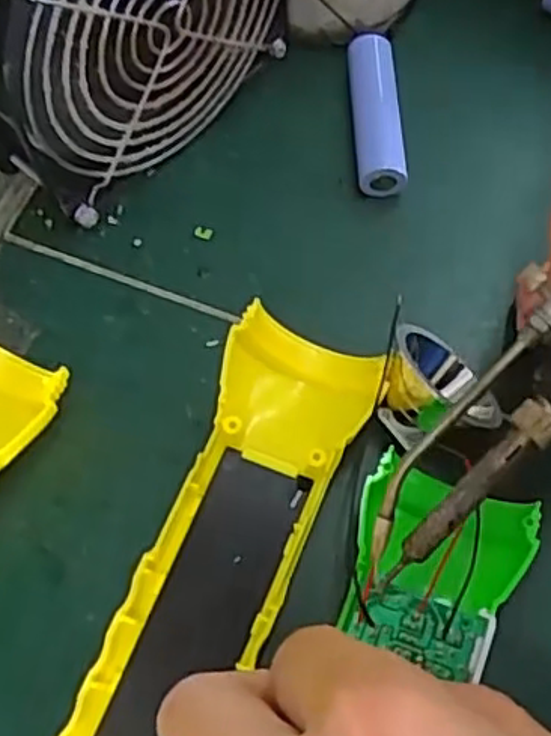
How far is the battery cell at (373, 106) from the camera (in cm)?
32.9
